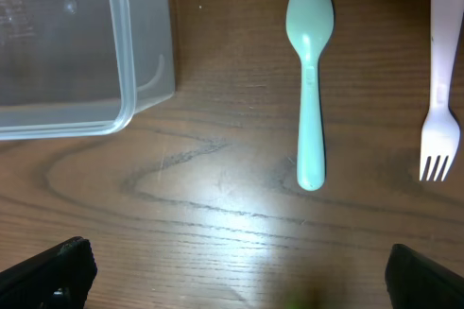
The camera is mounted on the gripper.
[request] Would cropping away the left half of this picture keep the part of the container @ [54, 51] in view?
[reply] no
[request] Sweeping your eyes across from the left edge, would the fork @ [440, 135] be seen before or after the midpoint?
[reply] after
[request] If the robot turned its wrist camera as little as possible so that the container @ [54, 51] ended up dead centre, would it turn left or right?
[reply] left
